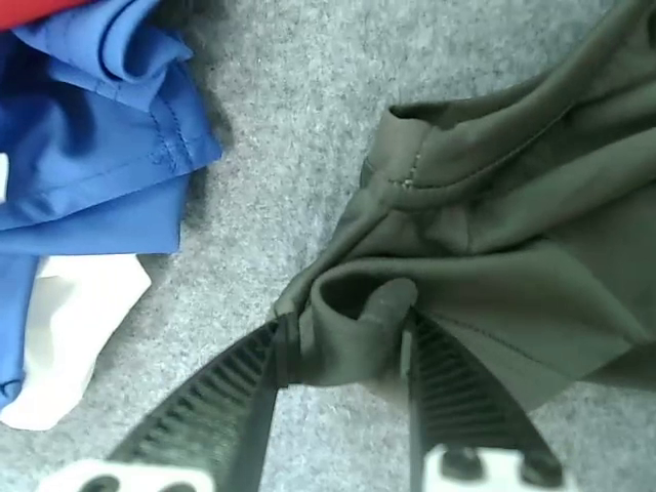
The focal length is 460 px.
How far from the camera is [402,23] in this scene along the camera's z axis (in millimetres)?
161

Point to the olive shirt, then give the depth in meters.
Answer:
(492, 236), 0.146 meters

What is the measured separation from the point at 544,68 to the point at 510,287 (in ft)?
0.249

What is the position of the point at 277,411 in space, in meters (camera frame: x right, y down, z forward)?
(-0.020, 0.066, 0.186)

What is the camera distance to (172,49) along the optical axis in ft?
0.449

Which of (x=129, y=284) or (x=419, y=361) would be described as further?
(x=129, y=284)

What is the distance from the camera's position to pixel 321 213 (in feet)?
0.569

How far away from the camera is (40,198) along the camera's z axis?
141 millimetres

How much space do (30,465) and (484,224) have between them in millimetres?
214

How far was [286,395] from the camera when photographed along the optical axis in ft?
0.607

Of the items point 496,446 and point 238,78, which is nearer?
point 496,446

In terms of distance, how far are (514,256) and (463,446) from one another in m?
0.079

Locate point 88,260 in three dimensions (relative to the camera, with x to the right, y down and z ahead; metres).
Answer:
(-0.084, 0.005, 0.164)

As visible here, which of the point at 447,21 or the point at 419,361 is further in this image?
the point at 447,21

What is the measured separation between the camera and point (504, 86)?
16.0 cm

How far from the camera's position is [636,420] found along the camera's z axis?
17.2 centimetres

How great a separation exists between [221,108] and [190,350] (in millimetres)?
95

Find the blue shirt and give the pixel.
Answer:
(93, 134)

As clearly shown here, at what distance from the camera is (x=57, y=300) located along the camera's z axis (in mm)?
163
